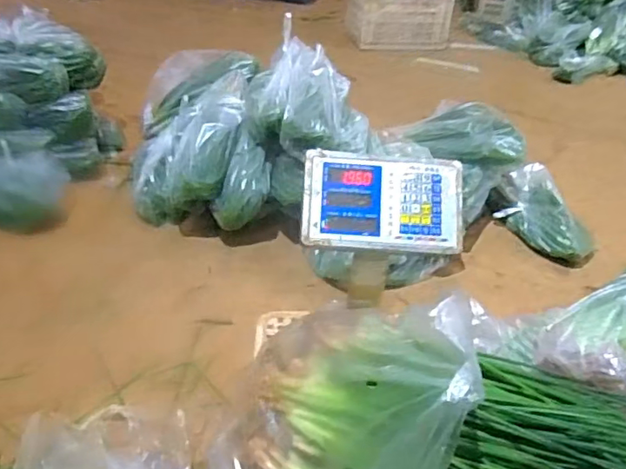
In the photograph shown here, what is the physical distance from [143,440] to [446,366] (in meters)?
0.70

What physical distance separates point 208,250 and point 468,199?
73.8 cm

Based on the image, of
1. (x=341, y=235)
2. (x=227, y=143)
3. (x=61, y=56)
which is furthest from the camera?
(x=61, y=56)

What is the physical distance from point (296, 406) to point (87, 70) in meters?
1.46

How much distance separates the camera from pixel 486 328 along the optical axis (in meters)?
0.78

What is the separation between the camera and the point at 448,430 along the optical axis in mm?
506

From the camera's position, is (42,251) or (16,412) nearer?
(16,412)

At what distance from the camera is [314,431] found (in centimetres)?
67.3

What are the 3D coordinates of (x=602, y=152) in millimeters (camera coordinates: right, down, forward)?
(1215, -344, 2280)

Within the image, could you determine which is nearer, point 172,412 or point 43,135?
point 172,412

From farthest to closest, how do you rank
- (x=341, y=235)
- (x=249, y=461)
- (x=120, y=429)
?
(x=120, y=429) → (x=341, y=235) → (x=249, y=461)

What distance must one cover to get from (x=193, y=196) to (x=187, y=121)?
0.796 feet

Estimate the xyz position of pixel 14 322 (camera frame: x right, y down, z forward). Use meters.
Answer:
(-0.666, 0.197, 1.213)

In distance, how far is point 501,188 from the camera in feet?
5.62

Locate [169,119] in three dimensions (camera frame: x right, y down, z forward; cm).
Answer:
(-42.8, -34.2, 161.8)

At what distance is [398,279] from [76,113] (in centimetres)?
105.0

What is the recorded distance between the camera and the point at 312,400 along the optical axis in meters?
0.69

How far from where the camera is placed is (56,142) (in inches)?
63.48

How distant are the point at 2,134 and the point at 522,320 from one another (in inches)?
57.64

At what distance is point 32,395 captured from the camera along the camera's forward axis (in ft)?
3.51

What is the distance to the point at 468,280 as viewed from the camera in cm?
149.9

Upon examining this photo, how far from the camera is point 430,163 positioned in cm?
82.3

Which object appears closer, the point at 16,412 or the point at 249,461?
the point at 249,461
